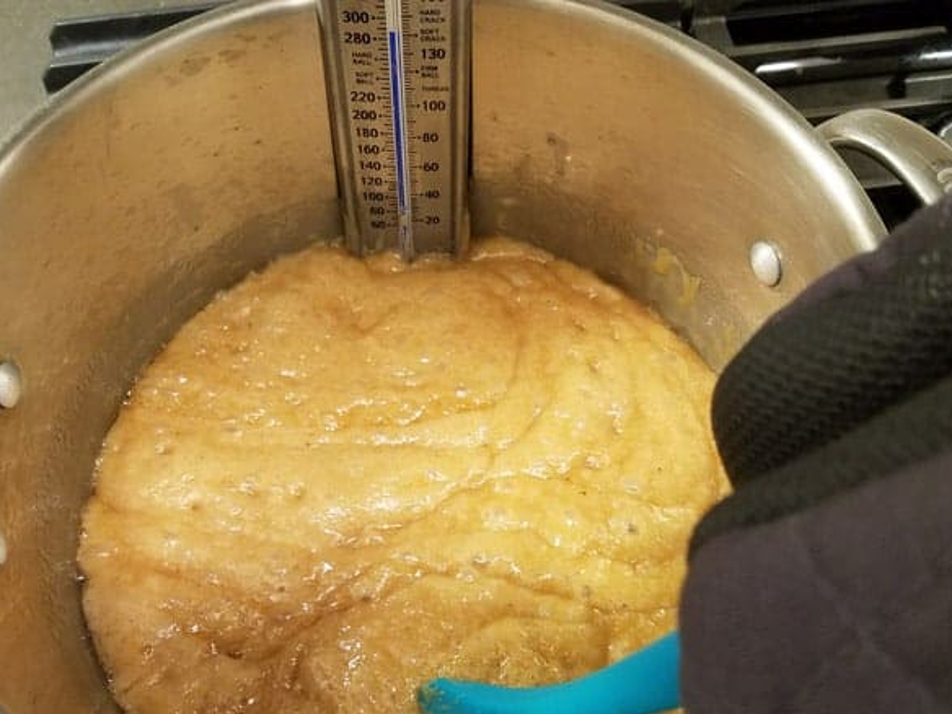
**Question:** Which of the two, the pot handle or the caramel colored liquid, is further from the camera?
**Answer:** The caramel colored liquid is farther.

